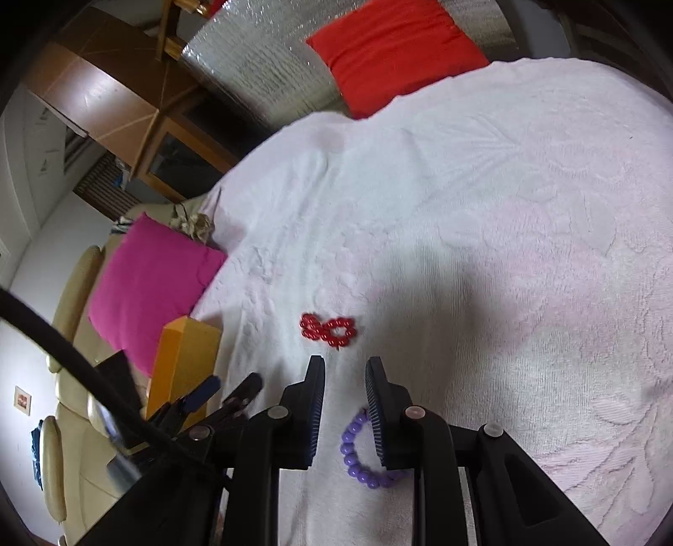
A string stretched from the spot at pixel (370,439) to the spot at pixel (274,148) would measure six hundred eight millimetres.
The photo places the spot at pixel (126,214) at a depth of eight hundred three millimetres.
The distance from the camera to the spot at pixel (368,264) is two hundred thirty-one millimetres.
